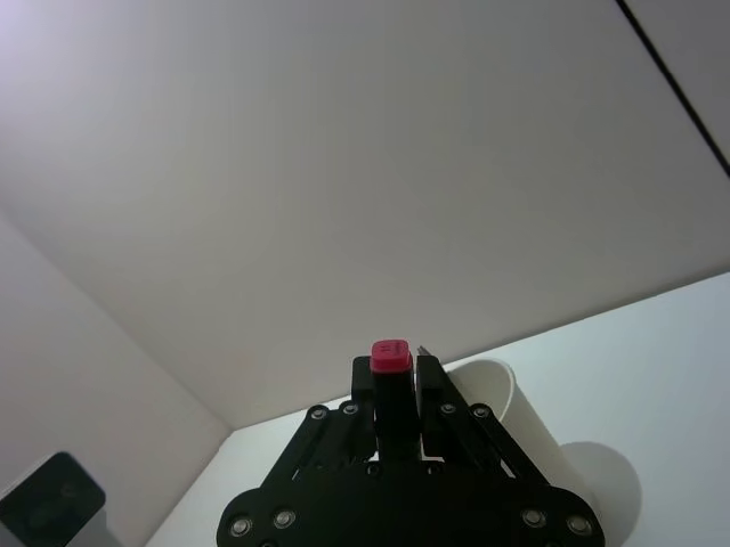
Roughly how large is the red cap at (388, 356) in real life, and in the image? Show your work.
Real span: about 1.3 cm
Edge pixels: (371, 356), (411, 356)
Span in pixels = 411 - 371 = 40 px
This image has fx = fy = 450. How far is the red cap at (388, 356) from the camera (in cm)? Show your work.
Depth = focal length * real span / span in pixels = 450 * 1.3 / 40 = 14.6 cm
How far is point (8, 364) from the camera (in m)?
0.782
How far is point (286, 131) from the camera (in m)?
0.479
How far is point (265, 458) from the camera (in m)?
0.759
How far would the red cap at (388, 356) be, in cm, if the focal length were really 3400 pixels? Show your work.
Depth = focal length * real span / span in pixels = 3400 * 1.3 / 40 = 110.5 cm
